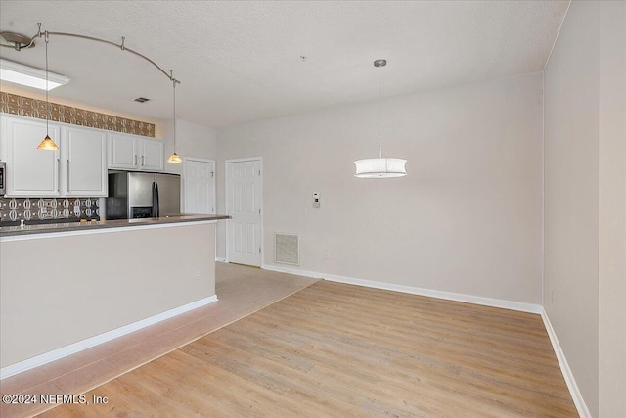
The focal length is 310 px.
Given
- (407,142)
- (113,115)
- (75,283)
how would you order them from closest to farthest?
(75,283) → (407,142) → (113,115)

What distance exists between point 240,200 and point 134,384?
410cm

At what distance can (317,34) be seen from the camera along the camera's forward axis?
8.86 ft

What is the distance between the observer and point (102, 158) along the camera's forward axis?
4750 mm

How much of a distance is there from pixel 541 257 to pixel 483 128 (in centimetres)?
165

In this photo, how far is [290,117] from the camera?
533 centimetres

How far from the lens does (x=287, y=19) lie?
97.0 inches

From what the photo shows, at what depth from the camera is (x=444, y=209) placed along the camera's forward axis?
159 inches

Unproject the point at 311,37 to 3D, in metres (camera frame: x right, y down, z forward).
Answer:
(-0.01, -1.53, 2.75)

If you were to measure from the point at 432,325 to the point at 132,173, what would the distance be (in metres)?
4.73

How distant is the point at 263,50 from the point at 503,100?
9.33ft

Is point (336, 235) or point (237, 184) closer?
point (336, 235)

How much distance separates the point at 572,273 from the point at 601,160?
36.7 inches

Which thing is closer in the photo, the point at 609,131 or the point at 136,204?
the point at 609,131

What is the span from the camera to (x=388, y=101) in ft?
14.4

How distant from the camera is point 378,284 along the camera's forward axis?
14.9 ft

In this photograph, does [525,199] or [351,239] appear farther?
[351,239]

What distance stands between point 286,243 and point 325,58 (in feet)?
10.5

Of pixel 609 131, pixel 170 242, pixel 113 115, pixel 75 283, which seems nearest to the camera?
pixel 609 131

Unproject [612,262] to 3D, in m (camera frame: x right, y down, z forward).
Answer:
(1.53, 0.27, 1.57)

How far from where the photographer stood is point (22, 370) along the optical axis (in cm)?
235

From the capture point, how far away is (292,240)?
5.38m

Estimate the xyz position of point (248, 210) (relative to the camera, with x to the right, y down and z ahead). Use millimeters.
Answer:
(-1234, 38, 5922)
